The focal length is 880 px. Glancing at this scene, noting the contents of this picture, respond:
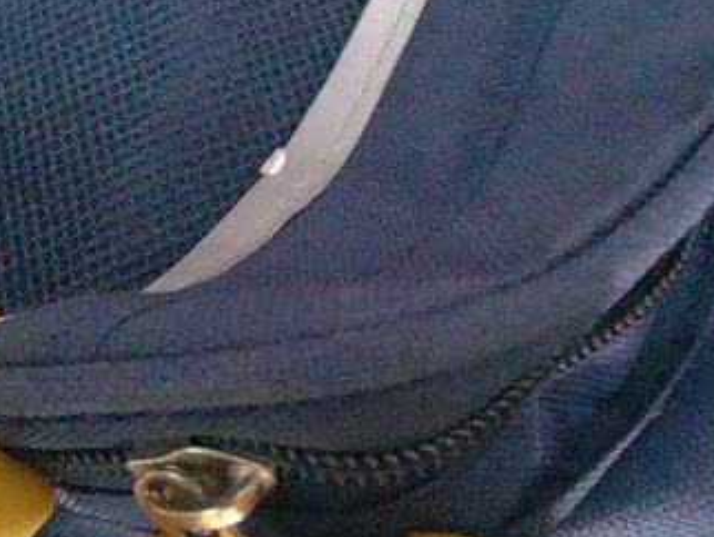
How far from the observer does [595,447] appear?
0.12 m

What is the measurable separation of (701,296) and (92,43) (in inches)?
3.80

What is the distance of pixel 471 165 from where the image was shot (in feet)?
0.37

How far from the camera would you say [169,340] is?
0.281ft

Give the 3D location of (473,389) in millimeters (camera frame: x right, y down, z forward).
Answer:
(12, 12, 89)

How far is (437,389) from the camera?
88 mm

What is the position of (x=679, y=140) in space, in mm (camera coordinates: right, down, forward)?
(36, -14, 100)

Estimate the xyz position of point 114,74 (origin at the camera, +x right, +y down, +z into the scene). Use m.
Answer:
(-0.035, -0.028, 0.124)

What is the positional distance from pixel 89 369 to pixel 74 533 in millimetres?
30

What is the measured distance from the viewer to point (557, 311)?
0.288 feet

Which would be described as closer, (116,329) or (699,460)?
(116,329)

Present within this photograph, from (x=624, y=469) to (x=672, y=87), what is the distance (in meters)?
0.05

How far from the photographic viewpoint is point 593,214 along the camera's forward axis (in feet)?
0.31

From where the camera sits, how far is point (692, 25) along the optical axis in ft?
0.38

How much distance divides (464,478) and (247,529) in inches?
1.06

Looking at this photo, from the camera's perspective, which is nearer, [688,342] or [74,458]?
[74,458]

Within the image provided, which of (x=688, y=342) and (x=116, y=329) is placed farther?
(x=688, y=342)

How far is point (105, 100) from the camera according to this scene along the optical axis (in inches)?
4.82

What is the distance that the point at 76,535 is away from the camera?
103mm

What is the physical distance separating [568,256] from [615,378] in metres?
0.04

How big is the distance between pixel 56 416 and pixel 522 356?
4.7 centimetres
